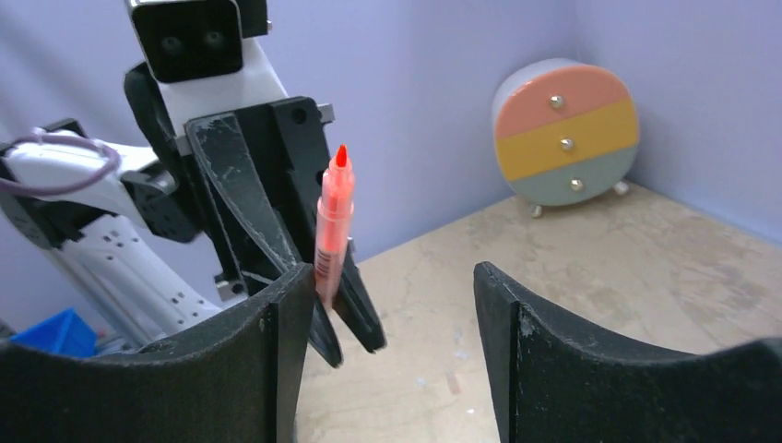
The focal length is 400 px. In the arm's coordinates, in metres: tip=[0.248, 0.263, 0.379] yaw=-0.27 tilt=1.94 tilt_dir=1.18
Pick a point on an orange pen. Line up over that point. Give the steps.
Orange pen: at (335, 202)
Where the gripper would land: below the picture
Offset right in the picture: about -0.006 m
Offset up in the picture: about -0.017 m (measured in the arm's xy plane; from this camera angle, the point appears above the landing spot)
Picture right, in the arm's axes = (cos(yaw), sin(yaw)) = (cos(-0.27), sin(-0.27)) = (0.964, -0.267)
Picture up, in the arm's axes = (-sin(yaw), cos(yaw)) = (0.267, 0.964)
Move = offset right * picture right + offset up * picture up = -0.006 * (0.964, -0.267) + (-0.017) * (0.267, 0.964) = (-0.010, -0.015) m
Target = tip + move = (0.248, 0.263) + (-0.010, -0.015) = (0.238, 0.248) m
Length of the move = sqrt((-0.010)^2 + (-0.015)^2) = 0.018 m
Lined up before the move (within 0.02 m)? 0.018 < 0.02, so yes
